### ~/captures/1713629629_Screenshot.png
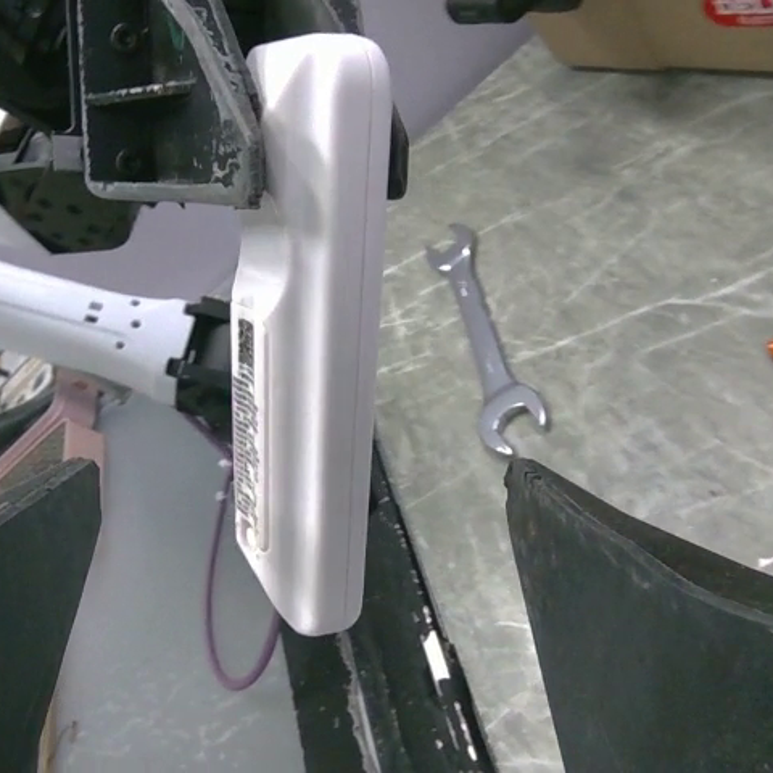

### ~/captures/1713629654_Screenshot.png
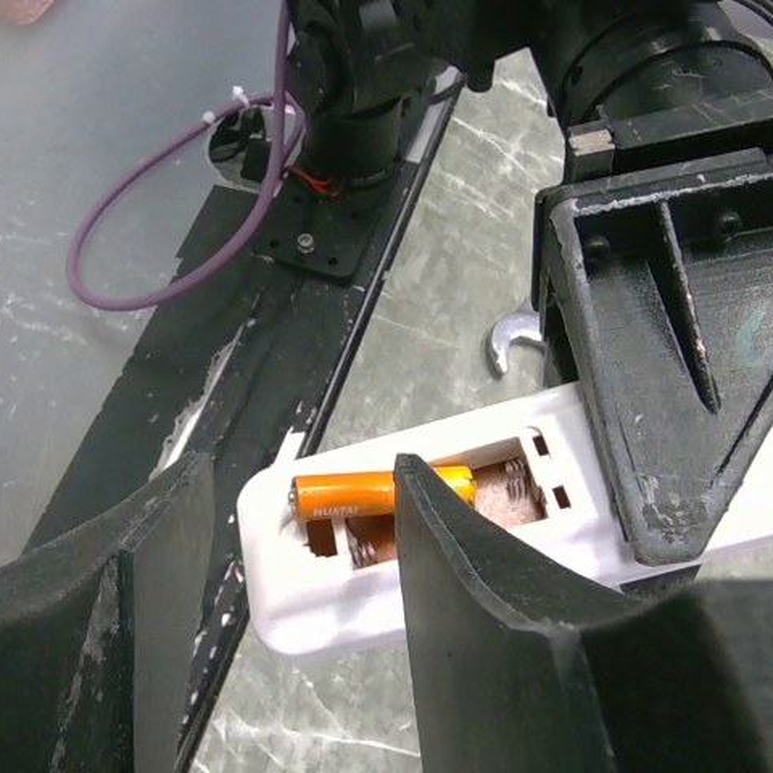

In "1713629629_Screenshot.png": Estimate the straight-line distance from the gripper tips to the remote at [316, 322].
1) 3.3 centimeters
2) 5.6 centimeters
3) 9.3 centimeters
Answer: 1)
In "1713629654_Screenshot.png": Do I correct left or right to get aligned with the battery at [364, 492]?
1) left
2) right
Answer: 2)
